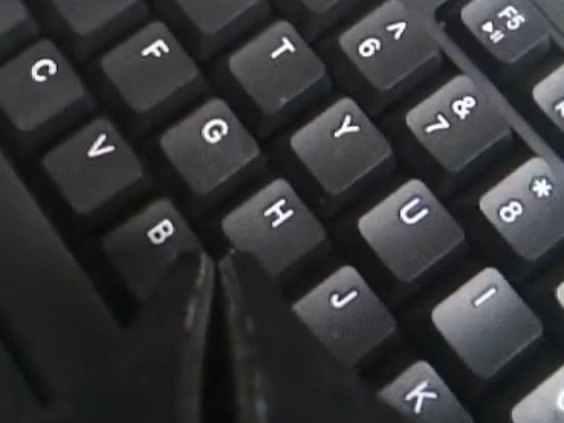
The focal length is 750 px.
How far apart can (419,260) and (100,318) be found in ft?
0.179

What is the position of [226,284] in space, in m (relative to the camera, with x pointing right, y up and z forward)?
(-0.007, -0.010, 0.102)

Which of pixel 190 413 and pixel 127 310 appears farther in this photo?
pixel 127 310

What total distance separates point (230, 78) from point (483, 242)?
0.172 feet

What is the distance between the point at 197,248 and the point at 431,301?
0.040 m

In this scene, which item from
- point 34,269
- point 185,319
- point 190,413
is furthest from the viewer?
point 34,269

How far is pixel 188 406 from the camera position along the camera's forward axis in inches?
2.88

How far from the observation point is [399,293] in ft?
0.431

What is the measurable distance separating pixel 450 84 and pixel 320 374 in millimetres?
74

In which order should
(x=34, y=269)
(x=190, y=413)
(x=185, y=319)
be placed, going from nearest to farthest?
1. (x=190, y=413)
2. (x=185, y=319)
3. (x=34, y=269)

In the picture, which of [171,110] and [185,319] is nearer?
[185,319]

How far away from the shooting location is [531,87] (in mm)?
138

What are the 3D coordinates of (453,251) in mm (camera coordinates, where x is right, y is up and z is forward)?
(29, -6, 133)

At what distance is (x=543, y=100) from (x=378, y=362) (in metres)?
0.054

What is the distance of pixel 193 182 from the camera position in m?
0.131

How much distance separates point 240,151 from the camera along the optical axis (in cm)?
13.3

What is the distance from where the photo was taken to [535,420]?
0.128 m

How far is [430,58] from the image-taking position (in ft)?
0.452

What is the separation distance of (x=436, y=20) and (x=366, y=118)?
0.080ft

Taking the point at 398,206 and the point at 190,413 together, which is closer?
the point at 190,413

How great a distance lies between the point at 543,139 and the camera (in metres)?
0.139

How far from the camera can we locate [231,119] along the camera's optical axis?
5.28 inches

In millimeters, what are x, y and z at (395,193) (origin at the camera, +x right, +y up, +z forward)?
(19, 3, 133)
